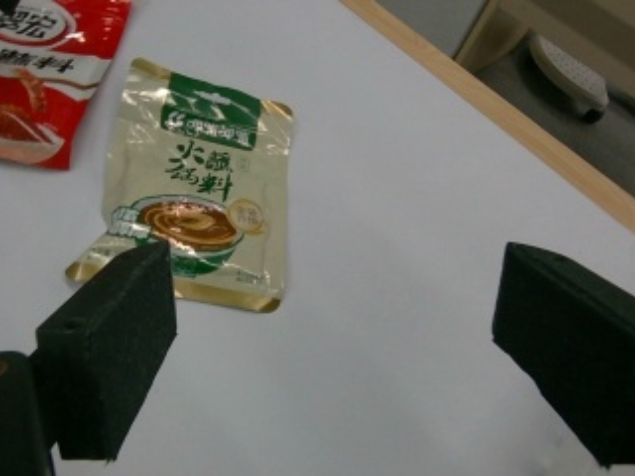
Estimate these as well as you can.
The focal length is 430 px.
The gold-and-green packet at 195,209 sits 273 millimetres from the camera.
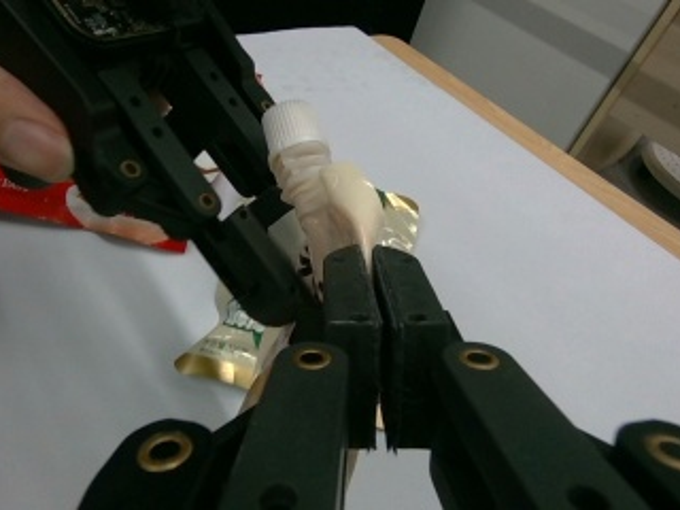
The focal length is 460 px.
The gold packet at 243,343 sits 238 millimetres from the camera.
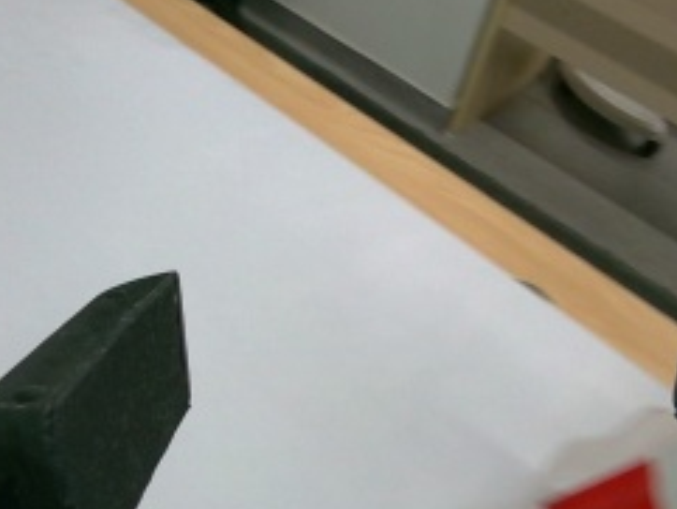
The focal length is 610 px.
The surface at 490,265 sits 444 millimetres from the camera.
